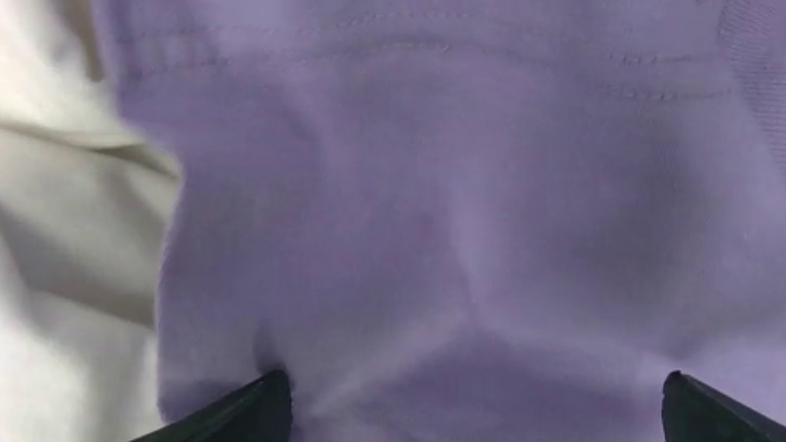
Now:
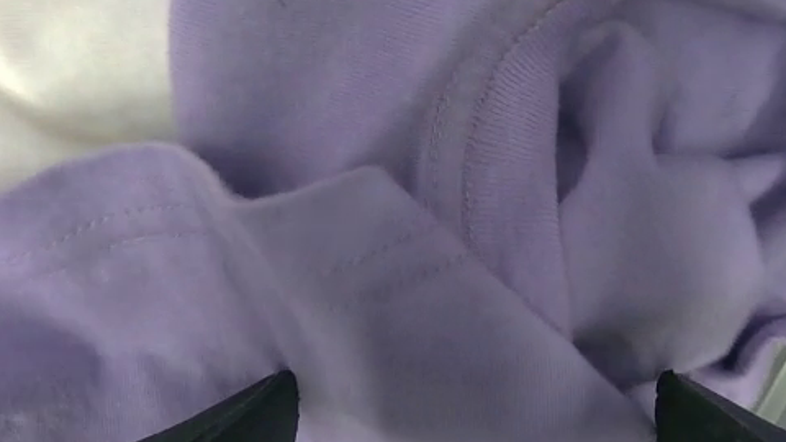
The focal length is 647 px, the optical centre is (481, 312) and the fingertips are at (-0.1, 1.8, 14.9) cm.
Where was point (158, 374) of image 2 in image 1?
[372, 193]
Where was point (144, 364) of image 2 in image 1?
[361, 181]
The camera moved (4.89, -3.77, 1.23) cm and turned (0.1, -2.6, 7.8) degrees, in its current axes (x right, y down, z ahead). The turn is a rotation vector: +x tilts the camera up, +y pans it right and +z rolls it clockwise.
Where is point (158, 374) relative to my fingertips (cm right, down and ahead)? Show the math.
Match in image 1: (372, 193)
Lens distortion: small
With the camera's turn undone = (372, 193) rotated by (-0.1, 2.6, -7.8) degrees = (387, 209)
Shift in x = 387 - 158 = 229 px
Pixels from centre = 387 - 481 = -94 px
Depth = (focal length * move right - pixels from centre * move ahead) / shift = (647 * 4.89 - (-94) * 1.23) / 229 = (3163.83 - (-115.62)) / 229 = 3279.45 / 229 = 14.3 cm
Right of the camera = (x - centre x) * depth / focal length = (158 - 481) * 14.3 / 647 = -7.1 cm
Down from the camera = (y - centre y) * depth / focal length = (374 - 312) * 14.3 / 647 = 1.4 cm
From the fingertips = (right, down, depth) - fingertips = (-7.1, 1.4, 14.3) - (-0.1, 1.8, 14.9) = (-7.0, -0.4, -0.6) cm
Between the fingers? no
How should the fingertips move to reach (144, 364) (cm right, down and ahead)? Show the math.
Match in image 1: (361, 181)
Lens distortion: small
With the camera's turn undone = (361, 181) rotated by (-0.1, 2.6, -7.8) degrees = (375, 199)
Shift in x = 375 - 144 = 231 px
Pixels from centre = 375 - 481 = -106 px
Depth = (focal length * move right - pixels from centre * move ahead) / shift = (647 * 4.89 - (-106) * 1.23) / 231 = (3163.83 - (-130.38)) / 231 = 3294.21 / 231 = 14.3 cm
Right of the camera = (x - centre x) * depth / focal length = (144 - 481) * 14.3 / 647 = -7.4 cm
Down from the camera = (y - centre y) * depth / focal length = (364 - 312) * 14.3 / 647 = 1.1 cm
From the fingertips = (right, down, depth) - fingertips = (-7.4, 1.1, 14.3) - (-0.1, 1.8, 14.9) = (-7.3, -0.7, -0.6) cm
Between the fingers? no
